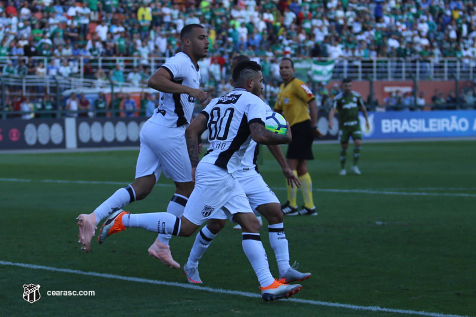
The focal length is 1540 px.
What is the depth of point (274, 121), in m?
12.25
